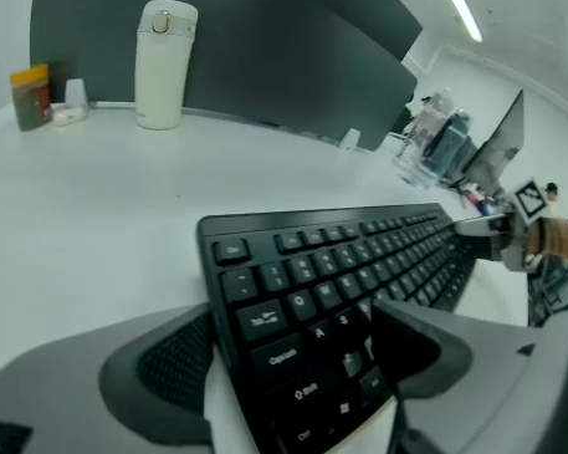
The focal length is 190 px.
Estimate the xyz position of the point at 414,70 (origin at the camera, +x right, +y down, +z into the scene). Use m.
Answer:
(2.594, -3.048, 2.492)

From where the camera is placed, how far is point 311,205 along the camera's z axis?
0.700 ft

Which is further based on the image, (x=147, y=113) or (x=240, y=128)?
(x=240, y=128)

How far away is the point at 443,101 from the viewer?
364 millimetres

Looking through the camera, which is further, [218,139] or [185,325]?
[218,139]

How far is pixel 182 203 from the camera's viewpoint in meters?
0.15

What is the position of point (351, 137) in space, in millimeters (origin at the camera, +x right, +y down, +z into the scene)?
(165, -219, 413)

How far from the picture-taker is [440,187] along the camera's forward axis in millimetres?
626

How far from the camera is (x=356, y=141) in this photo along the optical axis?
427 mm

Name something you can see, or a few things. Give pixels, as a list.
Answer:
- keyboard (336, 270)

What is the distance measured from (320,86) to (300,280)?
36.4cm

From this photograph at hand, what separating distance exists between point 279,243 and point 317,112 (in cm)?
34.7

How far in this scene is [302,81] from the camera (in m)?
0.29

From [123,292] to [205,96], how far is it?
0.31 metres

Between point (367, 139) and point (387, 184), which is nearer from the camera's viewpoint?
point (387, 184)

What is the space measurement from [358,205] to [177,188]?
0.753ft

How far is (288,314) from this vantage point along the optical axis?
10.3 centimetres

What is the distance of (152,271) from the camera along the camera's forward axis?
10.6 centimetres
